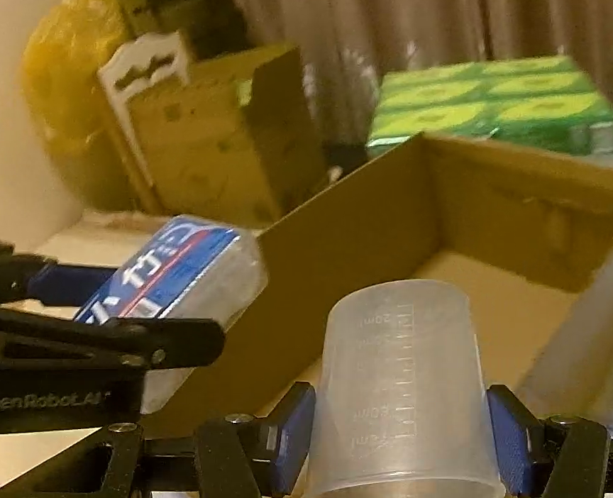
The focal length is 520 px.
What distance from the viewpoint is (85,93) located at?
1.35 meters

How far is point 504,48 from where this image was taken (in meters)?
1.33

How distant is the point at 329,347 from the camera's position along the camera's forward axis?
0.15 metres

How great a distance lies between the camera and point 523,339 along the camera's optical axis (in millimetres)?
387

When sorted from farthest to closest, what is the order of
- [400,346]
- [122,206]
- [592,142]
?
[122,206]
[592,142]
[400,346]

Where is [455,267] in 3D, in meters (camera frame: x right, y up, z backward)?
(0.138, -0.017, -0.484)

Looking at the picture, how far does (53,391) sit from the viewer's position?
0.393ft

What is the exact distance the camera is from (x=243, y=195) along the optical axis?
1.27 metres

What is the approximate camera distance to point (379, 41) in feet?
5.39

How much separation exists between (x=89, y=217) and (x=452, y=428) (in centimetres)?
167.0

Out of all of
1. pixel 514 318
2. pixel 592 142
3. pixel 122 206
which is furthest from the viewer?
pixel 122 206

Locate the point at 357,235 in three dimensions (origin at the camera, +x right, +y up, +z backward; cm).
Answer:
(4.1, 1.1, -43.0)

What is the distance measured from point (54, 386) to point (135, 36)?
164.0cm

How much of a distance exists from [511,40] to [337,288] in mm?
1182

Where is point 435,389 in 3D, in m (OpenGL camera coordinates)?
(0.030, -0.034, -0.122)

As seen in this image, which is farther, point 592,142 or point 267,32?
point 267,32

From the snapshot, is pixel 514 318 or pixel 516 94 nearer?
pixel 514 318

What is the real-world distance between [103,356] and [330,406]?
0.07m

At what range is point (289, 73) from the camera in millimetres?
1219

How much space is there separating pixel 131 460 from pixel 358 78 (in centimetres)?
179.3

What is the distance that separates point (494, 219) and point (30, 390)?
40.0cm

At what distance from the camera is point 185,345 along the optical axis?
0.18 m
